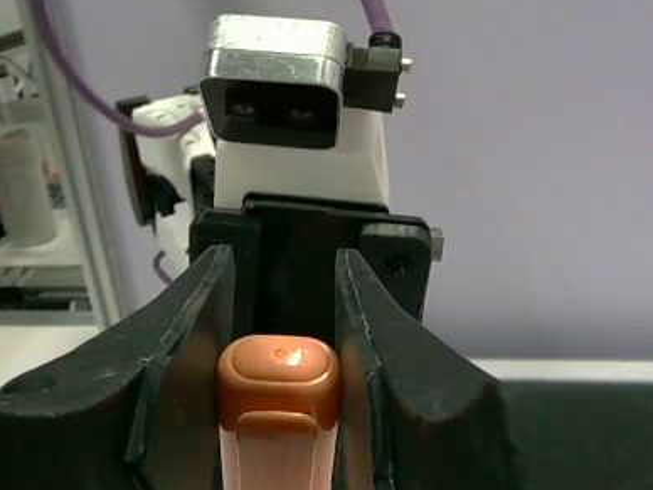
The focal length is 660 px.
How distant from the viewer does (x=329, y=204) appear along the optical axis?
22.2cm

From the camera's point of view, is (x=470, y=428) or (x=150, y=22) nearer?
(x=470, y=428)

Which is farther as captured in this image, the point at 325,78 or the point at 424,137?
the point at 424,137

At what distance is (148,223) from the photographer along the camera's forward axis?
0.584 meters

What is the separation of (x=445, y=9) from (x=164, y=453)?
24.90 inches

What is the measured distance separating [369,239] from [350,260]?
68 mm

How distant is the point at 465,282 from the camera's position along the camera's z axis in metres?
0.789

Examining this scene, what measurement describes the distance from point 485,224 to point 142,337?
0.690 m

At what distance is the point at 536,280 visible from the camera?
30.66 inches

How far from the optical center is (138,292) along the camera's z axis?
2.820 feet

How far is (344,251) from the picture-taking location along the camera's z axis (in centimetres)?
14.1

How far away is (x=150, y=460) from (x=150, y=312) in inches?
1.32

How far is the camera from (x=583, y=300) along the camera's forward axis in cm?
78.7

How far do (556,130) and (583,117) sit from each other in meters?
0.030

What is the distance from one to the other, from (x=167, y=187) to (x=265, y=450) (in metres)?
0.461

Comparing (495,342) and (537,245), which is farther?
(495,342)

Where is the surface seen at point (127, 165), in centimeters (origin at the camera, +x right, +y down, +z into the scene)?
(-17.5, -6.9, 57.0)

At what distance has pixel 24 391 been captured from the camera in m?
0.072

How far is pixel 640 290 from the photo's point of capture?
0.774 meters

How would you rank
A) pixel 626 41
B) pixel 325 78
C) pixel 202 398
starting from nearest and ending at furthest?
1. pixel 202 398
2. pixel 325 78
3. pixel 626 41

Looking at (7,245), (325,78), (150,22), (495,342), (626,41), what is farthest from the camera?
(7,245)

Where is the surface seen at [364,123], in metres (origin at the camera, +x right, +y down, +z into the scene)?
(0.012, -0.039, 0.212)

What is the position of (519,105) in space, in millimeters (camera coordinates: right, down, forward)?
(200, -146, 681)
